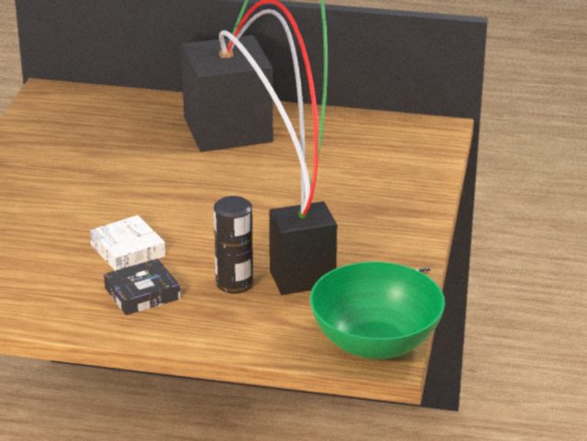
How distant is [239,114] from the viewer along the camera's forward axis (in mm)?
2554

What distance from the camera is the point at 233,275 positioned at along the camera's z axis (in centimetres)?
221.9

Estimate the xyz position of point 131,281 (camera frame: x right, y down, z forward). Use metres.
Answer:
(-0.225, 0.085, 2.221)

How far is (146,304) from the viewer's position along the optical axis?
2204mm

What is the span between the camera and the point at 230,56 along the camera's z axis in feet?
8.374

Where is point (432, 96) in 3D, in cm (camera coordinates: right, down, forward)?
(23.1, -20.7, 265.9)

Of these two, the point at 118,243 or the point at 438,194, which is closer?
the point at 118,243

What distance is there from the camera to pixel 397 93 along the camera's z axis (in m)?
2.668

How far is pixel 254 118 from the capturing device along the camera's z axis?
100.99 inches

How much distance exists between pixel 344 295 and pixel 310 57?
0.609 m

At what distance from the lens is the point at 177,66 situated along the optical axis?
2.721 metres

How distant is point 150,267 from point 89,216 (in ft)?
0.678

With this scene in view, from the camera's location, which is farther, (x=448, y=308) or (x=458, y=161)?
(x=448, y=308)

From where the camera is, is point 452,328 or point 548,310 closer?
point 452,328

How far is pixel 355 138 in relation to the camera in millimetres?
2613

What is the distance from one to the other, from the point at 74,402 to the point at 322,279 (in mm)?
1014

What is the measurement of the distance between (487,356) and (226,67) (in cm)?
94.0
